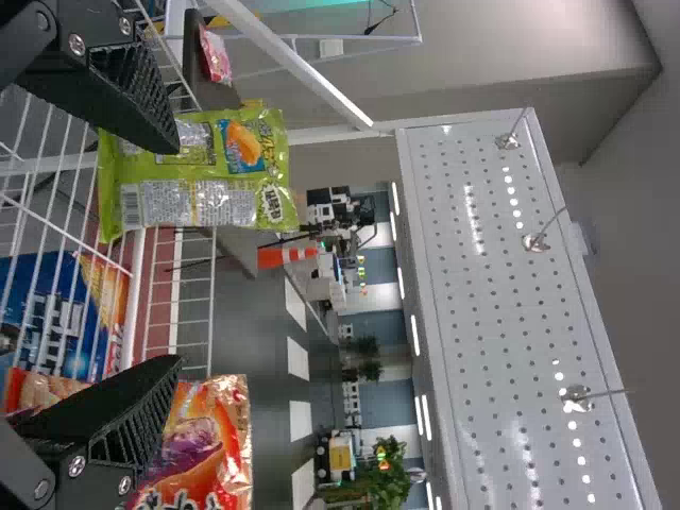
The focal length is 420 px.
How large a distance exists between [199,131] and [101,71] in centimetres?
39.7

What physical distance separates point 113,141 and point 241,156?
140 millimetres

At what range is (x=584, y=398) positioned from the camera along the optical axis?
0.425 m

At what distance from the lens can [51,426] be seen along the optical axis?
0.338ft

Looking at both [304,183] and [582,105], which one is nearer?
[582,105]

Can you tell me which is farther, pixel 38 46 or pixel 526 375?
pixel 526 375

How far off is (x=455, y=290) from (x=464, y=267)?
0.031 meters

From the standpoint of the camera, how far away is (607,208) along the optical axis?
2328mm

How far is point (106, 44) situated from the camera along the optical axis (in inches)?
4.31

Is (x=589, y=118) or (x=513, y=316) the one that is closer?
(x=513, y=316)

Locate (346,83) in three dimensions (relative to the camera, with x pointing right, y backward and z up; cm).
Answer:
(1.0, -198.0, 80.4)

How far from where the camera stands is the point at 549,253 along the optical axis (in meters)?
0.487

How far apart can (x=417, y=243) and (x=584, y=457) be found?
276mm

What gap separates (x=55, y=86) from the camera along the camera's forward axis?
0.357ft

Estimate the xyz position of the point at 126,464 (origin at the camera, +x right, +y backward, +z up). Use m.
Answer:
(-0.059, -0.113, -0.058)

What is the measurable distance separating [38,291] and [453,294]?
44.3 cm

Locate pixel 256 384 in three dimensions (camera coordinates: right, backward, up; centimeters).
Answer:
(-86.2, -409.5, -129.2)

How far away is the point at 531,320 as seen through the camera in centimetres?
46.0

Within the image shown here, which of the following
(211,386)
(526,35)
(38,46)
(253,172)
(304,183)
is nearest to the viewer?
(38,46)

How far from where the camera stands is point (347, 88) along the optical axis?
1.969 metres

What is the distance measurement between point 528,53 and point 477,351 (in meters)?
1.958

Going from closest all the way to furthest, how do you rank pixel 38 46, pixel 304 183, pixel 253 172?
pixel 38 46
pixel 253 172
pixel 304 183

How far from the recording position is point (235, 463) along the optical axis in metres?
0.393
